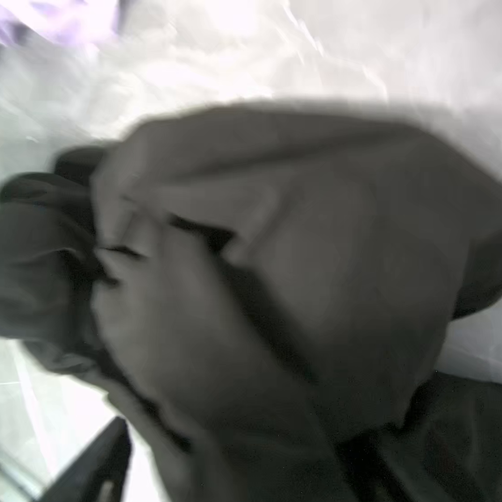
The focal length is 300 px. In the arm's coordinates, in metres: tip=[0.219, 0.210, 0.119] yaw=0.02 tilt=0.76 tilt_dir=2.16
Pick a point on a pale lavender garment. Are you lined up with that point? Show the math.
Pale lavender garment: pixel (77, 21)
Spot straight below the gripper: (311, 371)
Error right in the picture ≈ -0.207 m
Error up in the picture ≈ 0.296 m
Picture right, in the arm's axes = (cos(yaw), sin(yaw)) = (cos(0.02), sin(0.02)) = (1.000, 0.020)
Picture up, in the arm's axes = (-sin(yaw), cos(yaw)) = (-0.020, 1.000)
Move = error right × picture right + error up × picture up = -0.207 × (1.000, 0.020) + 0.296 × (-0.020, 1.000) = (-0.213, 0.292) m
New position = tip + move = (0.219, 0.210) + (-0.213, 0.292) = (0.006, 0.502) m
Length of the move = √((-0.213)² + 0.292²) = 0.361 m
Lined up (within 0.02 m)? 0.361 ≥ 0.02, so no
